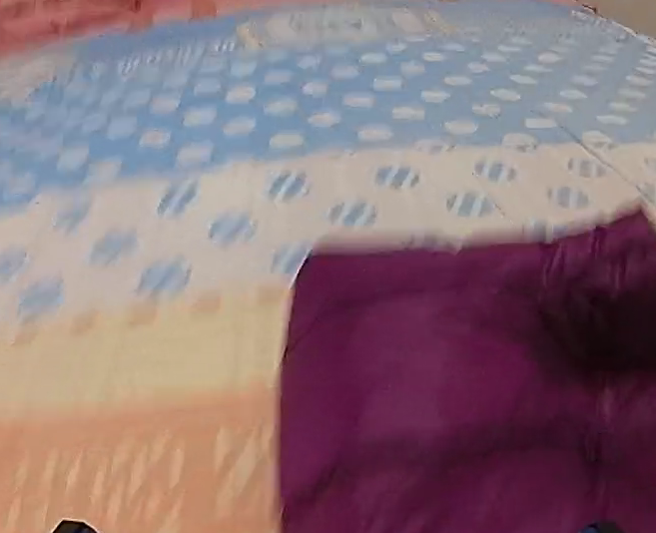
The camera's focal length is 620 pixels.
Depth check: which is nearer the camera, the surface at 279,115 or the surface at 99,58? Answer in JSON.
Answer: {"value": "surface at 279,115"}
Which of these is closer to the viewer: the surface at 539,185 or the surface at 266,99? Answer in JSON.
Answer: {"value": "surface at 539,185"}
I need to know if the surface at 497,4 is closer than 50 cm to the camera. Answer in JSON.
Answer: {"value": false}
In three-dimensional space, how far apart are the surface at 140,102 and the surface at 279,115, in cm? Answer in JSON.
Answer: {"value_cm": 17.7}
